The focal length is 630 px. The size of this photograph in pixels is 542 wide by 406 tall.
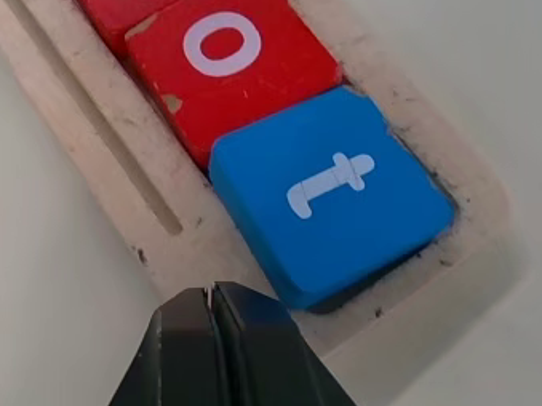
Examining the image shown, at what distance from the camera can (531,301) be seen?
12.9 cm

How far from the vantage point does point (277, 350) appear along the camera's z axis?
0.240 ft

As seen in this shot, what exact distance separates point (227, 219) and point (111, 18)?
5.1 cm

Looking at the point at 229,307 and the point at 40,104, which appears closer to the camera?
the point at 229,307

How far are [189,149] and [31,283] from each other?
0.153ft

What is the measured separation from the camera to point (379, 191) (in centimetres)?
11.6

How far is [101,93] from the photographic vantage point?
0.129 m

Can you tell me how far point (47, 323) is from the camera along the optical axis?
0.127 m

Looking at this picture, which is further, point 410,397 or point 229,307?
point 410,397

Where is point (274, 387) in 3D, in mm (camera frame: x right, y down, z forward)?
(0, 20, 68)

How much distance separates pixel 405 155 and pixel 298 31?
0.033m

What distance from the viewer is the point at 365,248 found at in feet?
0.368

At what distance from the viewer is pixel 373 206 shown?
115 mm

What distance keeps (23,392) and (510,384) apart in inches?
3.80

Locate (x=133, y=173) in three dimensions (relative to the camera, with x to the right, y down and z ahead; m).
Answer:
(-0.027, -0.006, 0.122)

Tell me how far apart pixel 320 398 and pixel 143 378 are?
0.020 metres

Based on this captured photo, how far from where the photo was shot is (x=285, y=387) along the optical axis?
68 millimetres

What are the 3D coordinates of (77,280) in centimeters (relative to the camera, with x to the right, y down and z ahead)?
(-4.1, 1.6, 13.0)

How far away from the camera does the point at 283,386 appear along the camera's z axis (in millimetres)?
68
